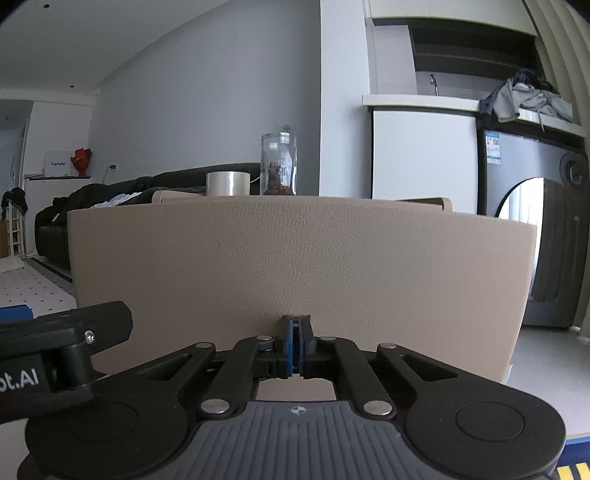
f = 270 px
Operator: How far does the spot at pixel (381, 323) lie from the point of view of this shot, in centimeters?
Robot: 17.3 cm.
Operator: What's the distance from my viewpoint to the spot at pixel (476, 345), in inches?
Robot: 6.9 in.
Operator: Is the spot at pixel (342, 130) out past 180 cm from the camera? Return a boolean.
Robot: False
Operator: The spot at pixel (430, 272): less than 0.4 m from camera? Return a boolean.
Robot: True
